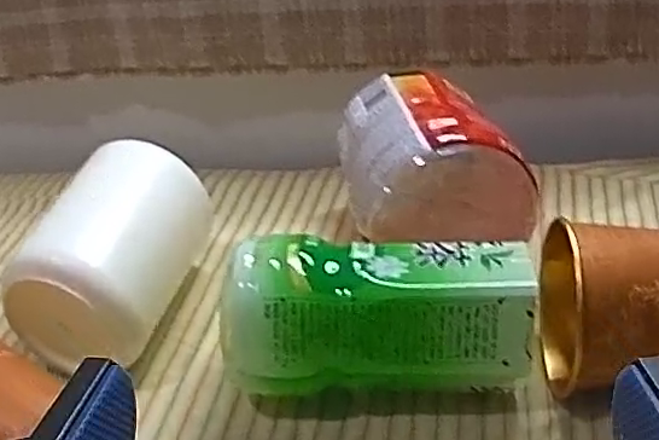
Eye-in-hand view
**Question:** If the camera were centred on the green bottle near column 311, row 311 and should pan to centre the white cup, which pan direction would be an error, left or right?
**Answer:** right

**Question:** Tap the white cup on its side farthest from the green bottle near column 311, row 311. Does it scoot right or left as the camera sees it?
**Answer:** right

